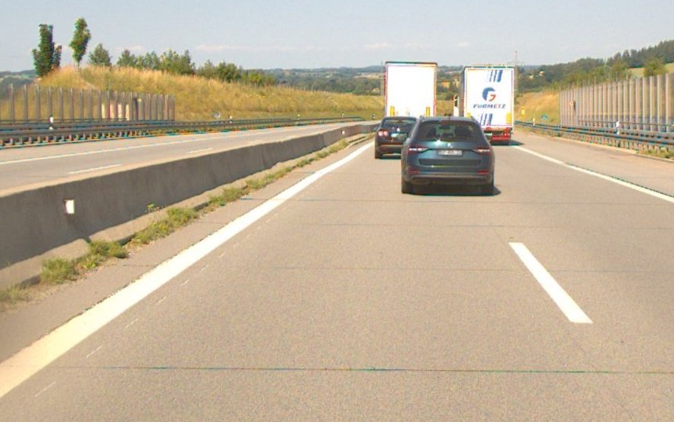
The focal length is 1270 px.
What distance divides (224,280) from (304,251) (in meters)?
2.40

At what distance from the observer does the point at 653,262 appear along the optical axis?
13.2 m

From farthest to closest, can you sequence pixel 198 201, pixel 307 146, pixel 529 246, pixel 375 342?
pixel 307 146 > pixel 198 201 > pixel 529 246 > pixel 375 342

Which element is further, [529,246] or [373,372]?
[529,246]

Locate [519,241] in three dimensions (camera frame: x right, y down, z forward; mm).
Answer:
(2199, 354, 15267)

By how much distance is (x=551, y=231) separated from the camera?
16.6 metres

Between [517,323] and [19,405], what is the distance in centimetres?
384

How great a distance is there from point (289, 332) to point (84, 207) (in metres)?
5.30

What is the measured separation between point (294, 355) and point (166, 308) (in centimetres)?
215

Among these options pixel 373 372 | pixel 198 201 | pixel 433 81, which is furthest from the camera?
pixel 433 81

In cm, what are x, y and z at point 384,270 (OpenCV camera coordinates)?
(46, 56, 1243)

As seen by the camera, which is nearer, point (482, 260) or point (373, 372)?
point (373, 372)

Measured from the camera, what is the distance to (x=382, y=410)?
6.67m

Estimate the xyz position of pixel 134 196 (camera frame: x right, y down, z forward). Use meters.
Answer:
(-2.54, -0.19, 16.20)

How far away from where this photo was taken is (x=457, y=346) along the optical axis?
8428 millimetres

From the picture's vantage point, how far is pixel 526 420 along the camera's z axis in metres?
6.43

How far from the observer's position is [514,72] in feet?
208

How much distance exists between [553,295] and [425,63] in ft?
173

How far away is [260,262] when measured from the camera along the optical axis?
13.1m

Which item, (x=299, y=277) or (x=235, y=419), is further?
(x=299, y=277)

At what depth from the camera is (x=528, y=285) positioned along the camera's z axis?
11359mm

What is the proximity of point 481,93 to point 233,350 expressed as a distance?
5648 centimetres

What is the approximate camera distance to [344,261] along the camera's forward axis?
13224 mm
